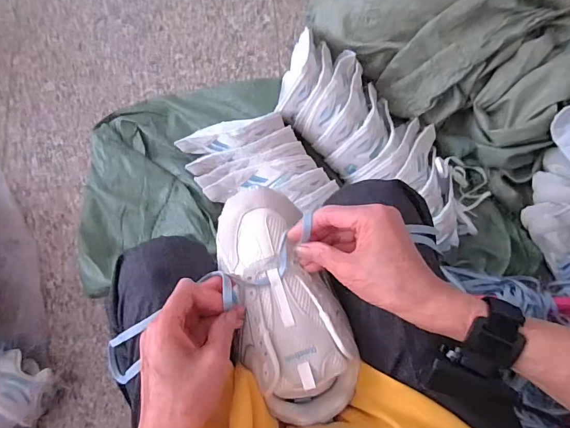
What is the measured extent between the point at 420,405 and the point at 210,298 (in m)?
0.212

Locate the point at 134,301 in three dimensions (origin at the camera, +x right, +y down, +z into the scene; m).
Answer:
(-0.151, 0.087, 0.391)

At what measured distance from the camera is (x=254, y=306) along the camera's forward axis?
38.0cm

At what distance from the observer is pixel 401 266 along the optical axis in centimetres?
32.0

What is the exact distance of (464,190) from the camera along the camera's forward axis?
854 millimetres

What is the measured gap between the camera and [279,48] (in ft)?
3.146

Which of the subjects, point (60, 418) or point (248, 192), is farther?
point (60, 418)

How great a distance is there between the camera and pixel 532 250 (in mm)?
841

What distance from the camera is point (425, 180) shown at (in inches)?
29.37

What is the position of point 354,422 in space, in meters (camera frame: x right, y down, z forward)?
(0.066, 0.199, 0.379)

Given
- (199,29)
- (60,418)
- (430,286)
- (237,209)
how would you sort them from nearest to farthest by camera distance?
(430,286), (237,209), (60,418), (199,29)

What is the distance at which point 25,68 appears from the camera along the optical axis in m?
0.909

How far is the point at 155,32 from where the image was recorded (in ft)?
3.116

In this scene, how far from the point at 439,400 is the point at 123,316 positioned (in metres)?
0.315

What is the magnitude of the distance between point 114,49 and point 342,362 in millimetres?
904

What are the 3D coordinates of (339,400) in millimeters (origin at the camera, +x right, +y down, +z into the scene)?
(53, 183, 387)

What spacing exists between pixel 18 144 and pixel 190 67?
419 mm

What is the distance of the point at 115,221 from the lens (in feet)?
2.660

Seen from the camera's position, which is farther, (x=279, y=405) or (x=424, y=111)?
(x=424, y=111)

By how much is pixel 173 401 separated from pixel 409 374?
0.215m

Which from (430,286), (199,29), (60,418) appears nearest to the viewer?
(430,286)

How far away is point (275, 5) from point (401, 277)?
0.885m
